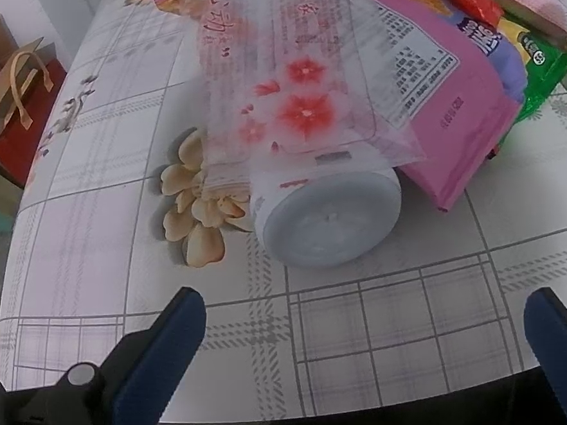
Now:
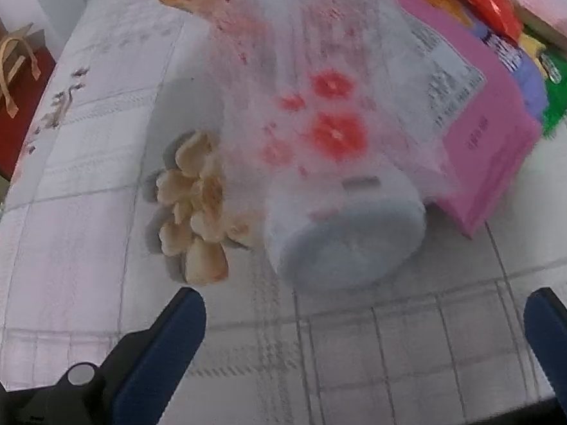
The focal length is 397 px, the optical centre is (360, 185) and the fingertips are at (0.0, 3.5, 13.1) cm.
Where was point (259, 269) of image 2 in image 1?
[253, 249]
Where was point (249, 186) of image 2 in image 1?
[232, 166]
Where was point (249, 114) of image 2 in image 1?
[231, 102]
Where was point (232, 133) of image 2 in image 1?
[217, 120]
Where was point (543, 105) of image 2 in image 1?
[523, 86]
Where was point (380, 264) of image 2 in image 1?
[360, 238]
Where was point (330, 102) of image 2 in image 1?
[302, 86]
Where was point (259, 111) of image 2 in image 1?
[240, 98]
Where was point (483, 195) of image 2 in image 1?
[458, 171]
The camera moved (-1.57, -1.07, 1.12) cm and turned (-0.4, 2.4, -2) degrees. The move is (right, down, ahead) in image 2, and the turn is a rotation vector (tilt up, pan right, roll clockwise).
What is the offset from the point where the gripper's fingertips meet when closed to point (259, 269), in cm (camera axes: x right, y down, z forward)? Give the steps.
Match in image 1: (253, 249)
Lens distortion: small
With the camera's turn undone = (253, 249) rotated by (0.4, -2.4, 2) degrees = (233, 243)
Disparity in x = 233 − 259 = -26 px
Pixels from centre = 233 − 360 = -127 px
Depth = (focal length × move right − pixels from centre × move ahead) ÷ disparity = (397 × (-1.57) − (-127) × 1.12) ÷ (-26) = (-623.29 − (-142.24)) ÷ (-26) = -481.05 ÷ (-26) = 18.5 cm
Right of the camera ≈ -4.9 cm
Down from the camera ≈ 4.1 cm
From the fingertips = (right, down, depth) − fingertips = (-4.9, 4.1, 18.5) − (0.0, 3.5, 13.1) = (-4.9, 0.6, 5.4) cm
If I closed now, would that point be between the fingertips? no
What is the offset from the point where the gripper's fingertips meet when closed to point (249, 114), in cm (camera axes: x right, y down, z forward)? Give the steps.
Match in image 1: (231, 102)
Lens distortion: too large to triangulate
Depth ≈ 12.5 cm
Right of the camera ≈ -3.7 cm
Down from the camera ≈ -2.3 cm
From the fingertips = (right, down, depth) − fingertips = (-3.7, -2.3, 12.5) − (0.0, 3.5, 13.1) = (-3.7, -5.8, -0.6) cm
If I closed now, would that point be between the fingertips? no
